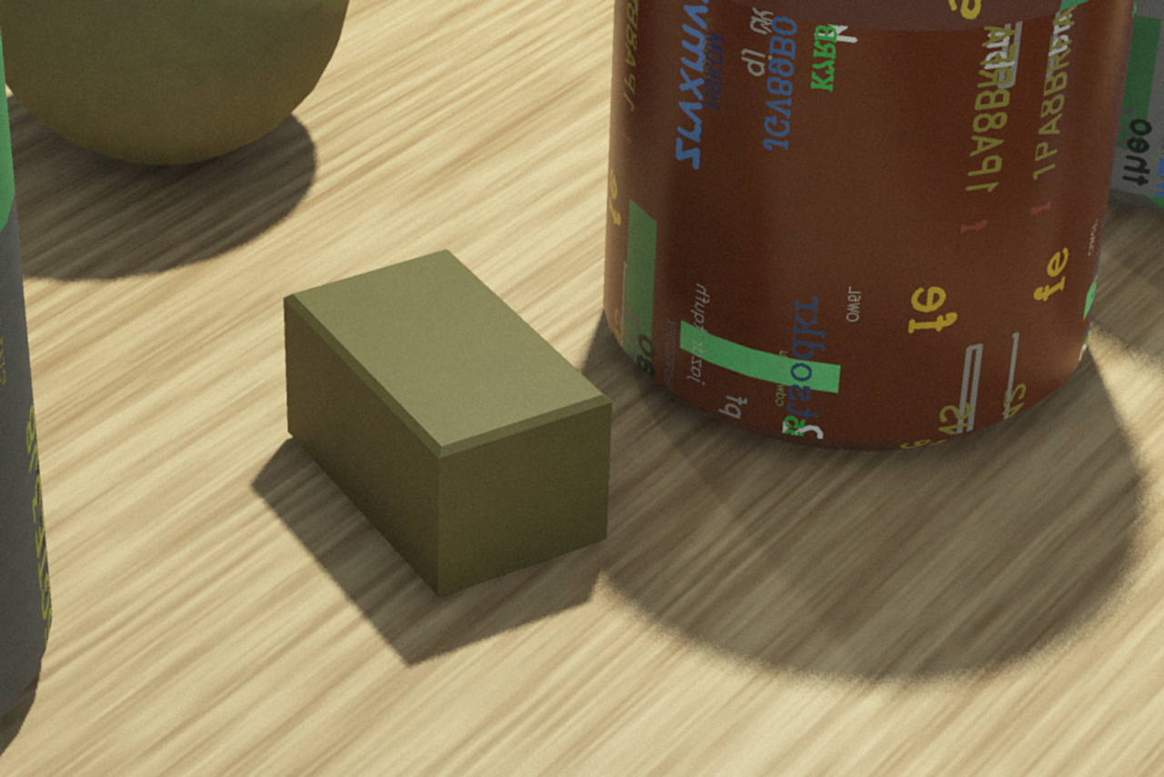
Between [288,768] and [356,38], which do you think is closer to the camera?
[288,768]

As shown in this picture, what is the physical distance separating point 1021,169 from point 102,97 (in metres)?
0.160

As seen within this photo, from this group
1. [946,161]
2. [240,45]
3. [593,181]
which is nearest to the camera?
[946,161]

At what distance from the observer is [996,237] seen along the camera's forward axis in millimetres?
452

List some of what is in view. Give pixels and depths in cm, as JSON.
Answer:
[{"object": "block", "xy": [446, 420], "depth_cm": 43.3}]

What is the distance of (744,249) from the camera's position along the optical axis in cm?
45.5

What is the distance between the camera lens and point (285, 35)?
1.688 ft

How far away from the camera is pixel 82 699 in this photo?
422 mm

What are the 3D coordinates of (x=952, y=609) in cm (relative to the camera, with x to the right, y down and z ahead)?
(5.4, 3.2, 44.4)

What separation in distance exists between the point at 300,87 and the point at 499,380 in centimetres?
10.6

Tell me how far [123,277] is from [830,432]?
127mm

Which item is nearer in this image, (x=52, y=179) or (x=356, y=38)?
(x=52, y=179)

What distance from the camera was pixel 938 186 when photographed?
0.444m

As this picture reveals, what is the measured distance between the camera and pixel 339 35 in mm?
536

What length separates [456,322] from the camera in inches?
17.90

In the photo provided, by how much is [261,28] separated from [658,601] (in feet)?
0.429

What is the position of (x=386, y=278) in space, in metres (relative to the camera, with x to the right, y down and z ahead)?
(-0.030, -0.017, 0.464)

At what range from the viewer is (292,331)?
1.514 ft
